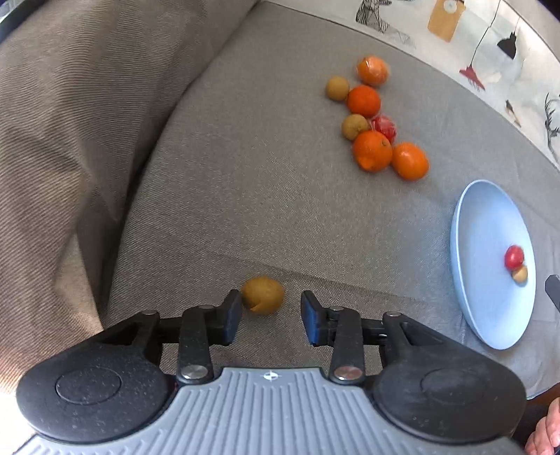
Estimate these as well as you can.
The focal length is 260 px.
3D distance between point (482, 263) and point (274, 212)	0.25 m
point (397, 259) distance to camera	0.21 m
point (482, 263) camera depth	0.23 m
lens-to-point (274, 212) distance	0.20 m
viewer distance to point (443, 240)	0.23 m
